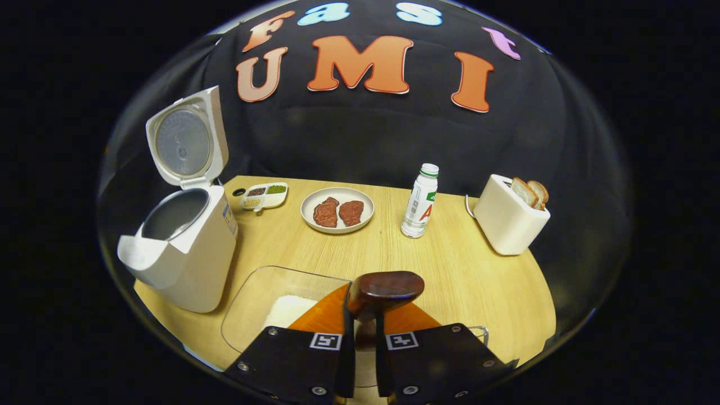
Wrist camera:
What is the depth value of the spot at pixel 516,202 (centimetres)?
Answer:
30.2
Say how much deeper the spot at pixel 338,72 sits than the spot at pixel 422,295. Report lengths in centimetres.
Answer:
18.3
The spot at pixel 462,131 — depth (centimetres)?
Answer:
53.7
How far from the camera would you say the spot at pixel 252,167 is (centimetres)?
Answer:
77.2
